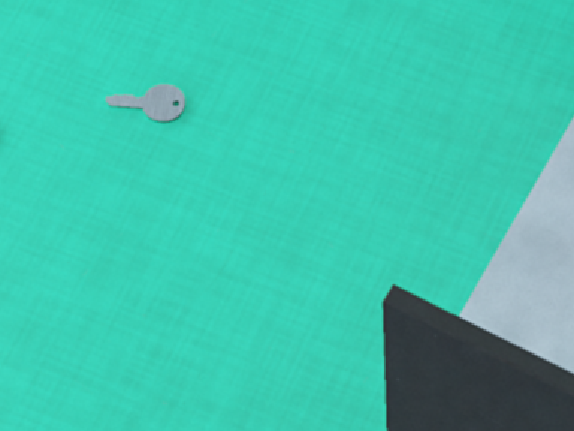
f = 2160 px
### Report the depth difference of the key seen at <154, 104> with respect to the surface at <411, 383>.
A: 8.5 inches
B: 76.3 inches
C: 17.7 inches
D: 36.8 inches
C: 17.7 inches

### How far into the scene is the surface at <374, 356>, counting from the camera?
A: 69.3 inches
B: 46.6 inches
B: 46.6 inches

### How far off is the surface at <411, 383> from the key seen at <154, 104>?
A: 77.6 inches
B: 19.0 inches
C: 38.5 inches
B: 19.0 inches

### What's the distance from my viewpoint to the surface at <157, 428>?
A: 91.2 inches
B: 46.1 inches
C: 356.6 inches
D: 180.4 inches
B: 46.1 inches

